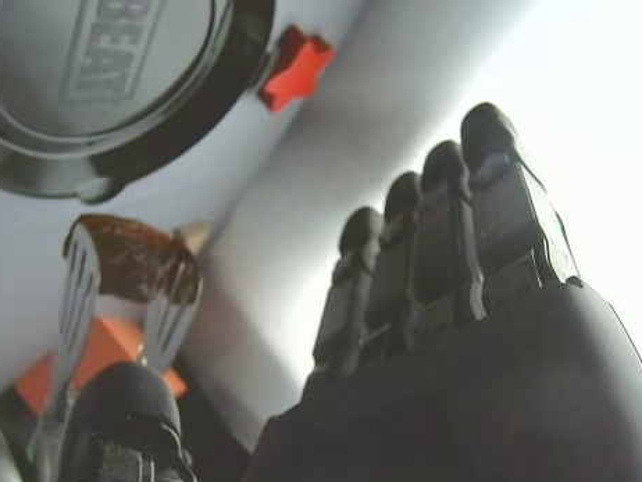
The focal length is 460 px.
How much greater is the camera distance to pixel (218, 439) than to pixel (29, 221)?
A) 316 mm
B) 179 mm
A
Is pixel (46, 79) farther from the camera than pixel (489, 46), or is it the other way around?
A) pixel (46, 79)
B) pixel (489, 46)
B
Is pixel (232, 260) less than 300 mm from the camera?
A) No
B) Yes
A
distance pixel (232, 260) and pixel (46, 79)
A) 337 mm
B) 157 mm
A
Find the depth of pixel (275, 368).
A) 359 mm
B) 571 mm
C) 142 mm
D) 225 mm
B
distance camera pixel (257, 18)
A) 1018 mm
B) 422 mm
C) 271 mm
D) 655 mm
C
